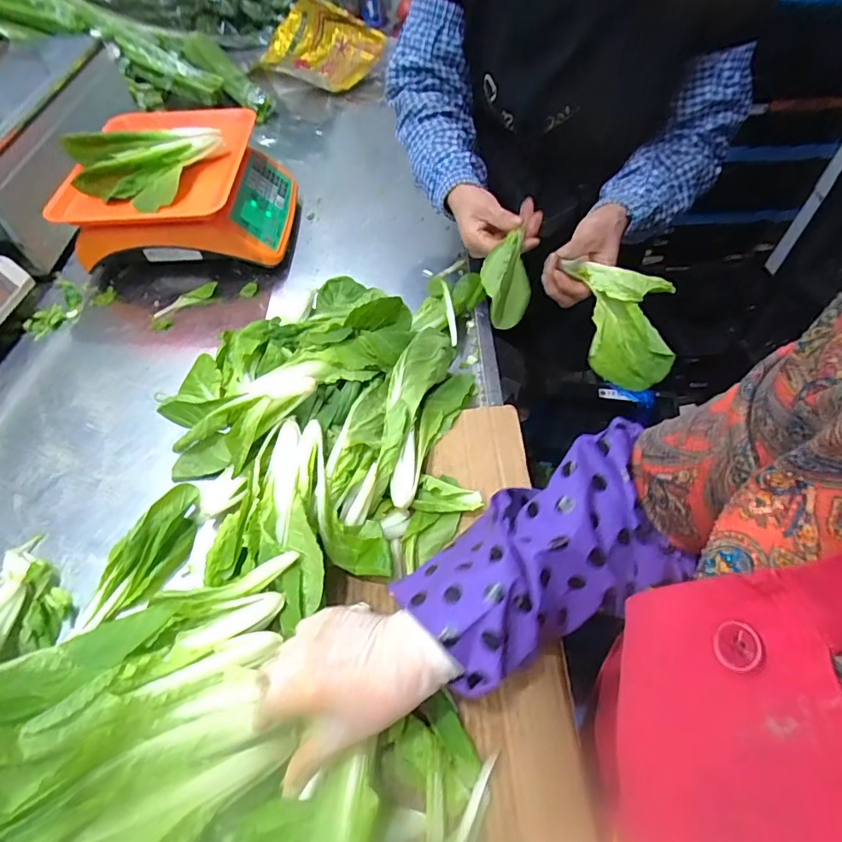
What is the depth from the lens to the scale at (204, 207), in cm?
75.3
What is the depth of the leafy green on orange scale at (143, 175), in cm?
66.9
